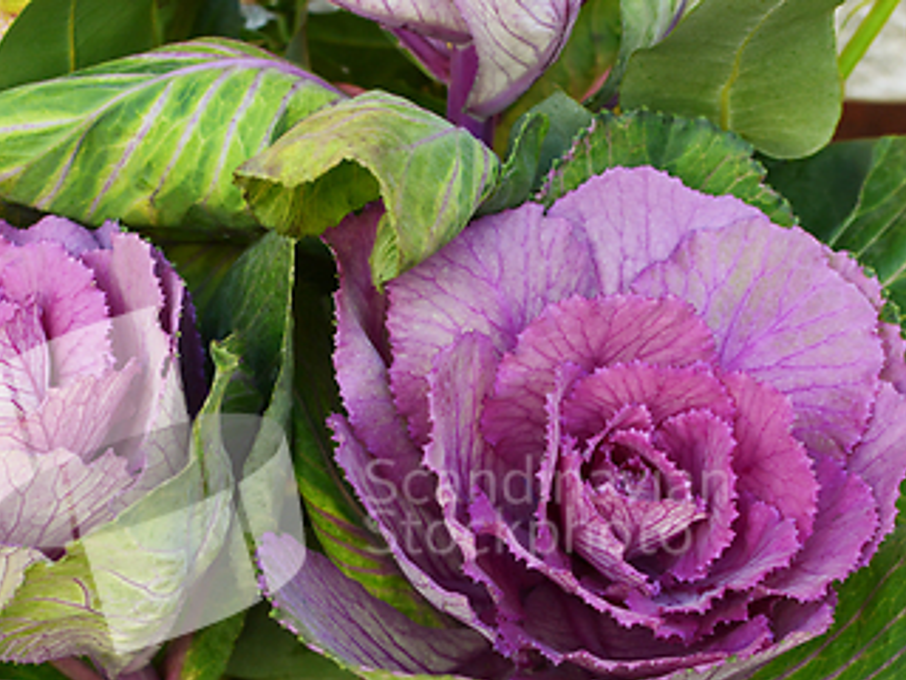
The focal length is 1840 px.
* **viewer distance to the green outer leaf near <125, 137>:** 0.358m
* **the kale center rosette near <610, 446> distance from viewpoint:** 0.345m
